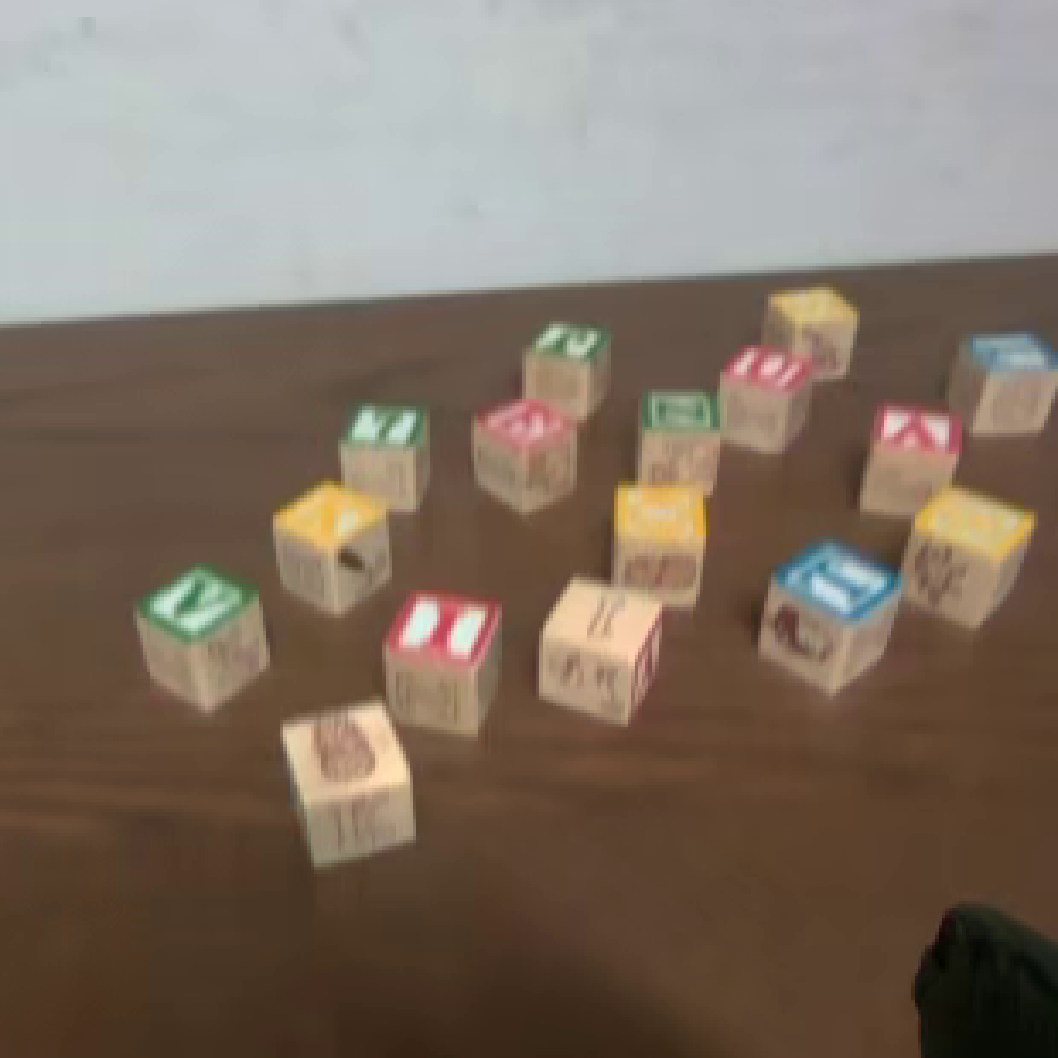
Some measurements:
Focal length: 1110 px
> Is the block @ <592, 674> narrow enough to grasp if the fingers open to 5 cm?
yes
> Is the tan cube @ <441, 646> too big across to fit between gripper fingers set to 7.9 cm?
no
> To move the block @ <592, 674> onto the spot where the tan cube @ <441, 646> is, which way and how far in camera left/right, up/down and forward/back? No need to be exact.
5 cm left / 1 cm up / 0 cm back
